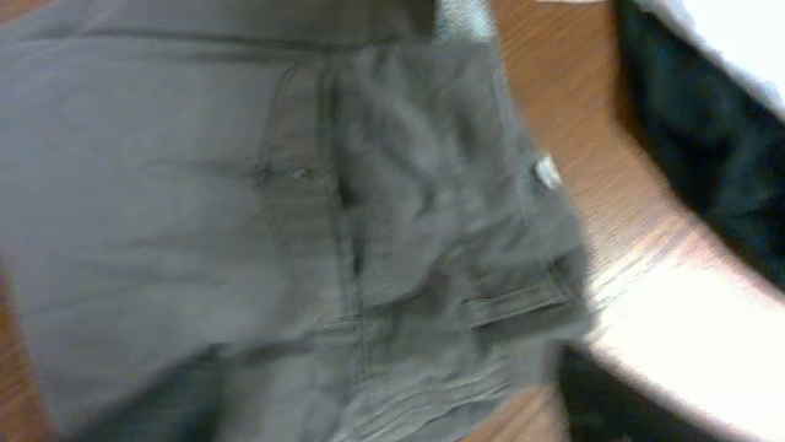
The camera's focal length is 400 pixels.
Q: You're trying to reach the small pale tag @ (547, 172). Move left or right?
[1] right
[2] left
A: [1] right
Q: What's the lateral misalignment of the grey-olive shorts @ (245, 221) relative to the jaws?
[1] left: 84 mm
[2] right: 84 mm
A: [1] left: 84 mm
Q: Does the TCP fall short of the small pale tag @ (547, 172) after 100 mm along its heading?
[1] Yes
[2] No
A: [1] Yes
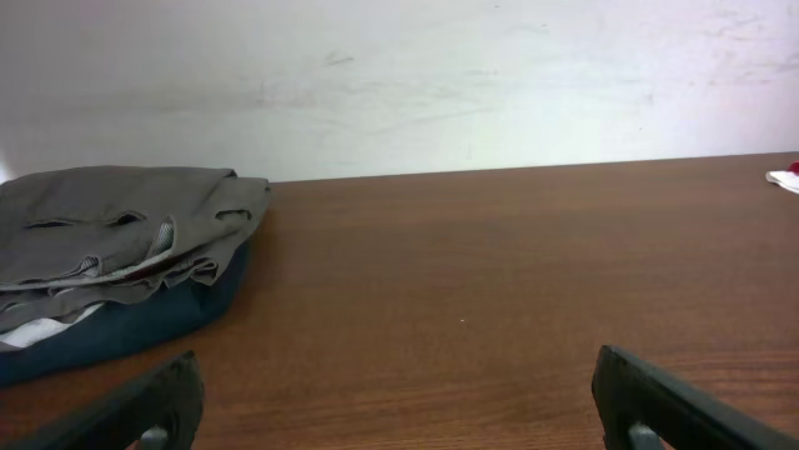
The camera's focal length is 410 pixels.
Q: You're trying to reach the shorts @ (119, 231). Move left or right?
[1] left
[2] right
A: [1] left
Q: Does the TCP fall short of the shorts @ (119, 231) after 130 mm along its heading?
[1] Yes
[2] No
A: [1] Yes
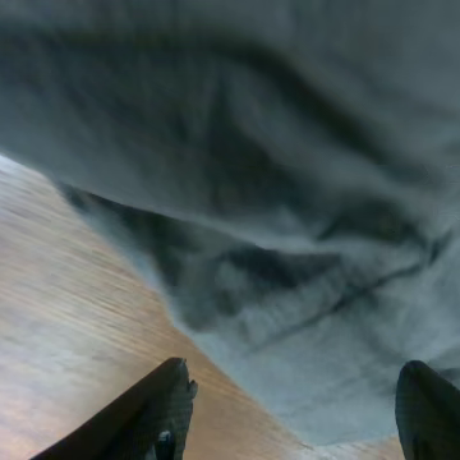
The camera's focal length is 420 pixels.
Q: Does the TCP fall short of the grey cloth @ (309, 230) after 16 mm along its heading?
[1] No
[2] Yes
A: [2] Yes
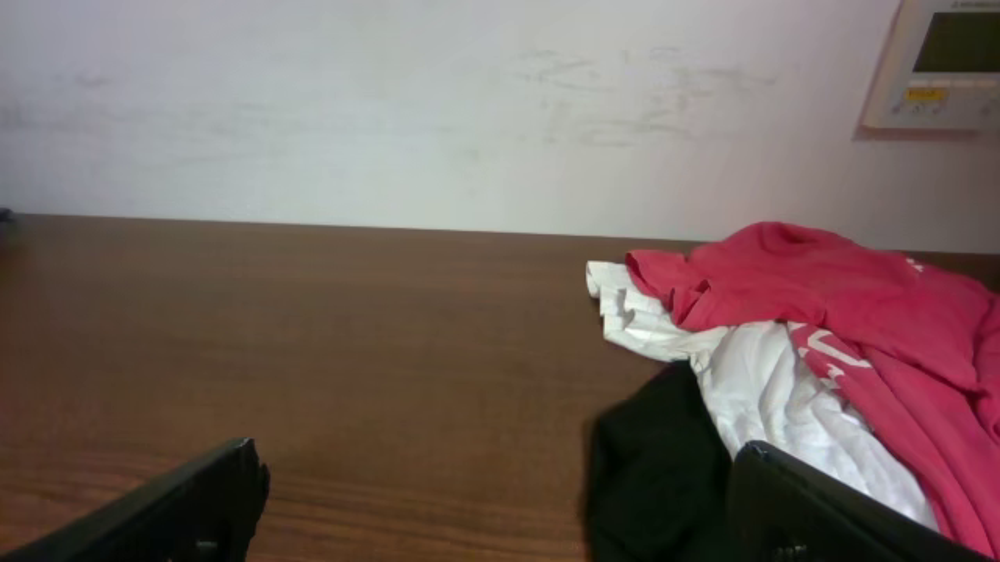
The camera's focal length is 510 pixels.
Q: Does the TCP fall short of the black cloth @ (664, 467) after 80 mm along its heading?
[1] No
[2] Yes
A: [2] Yes
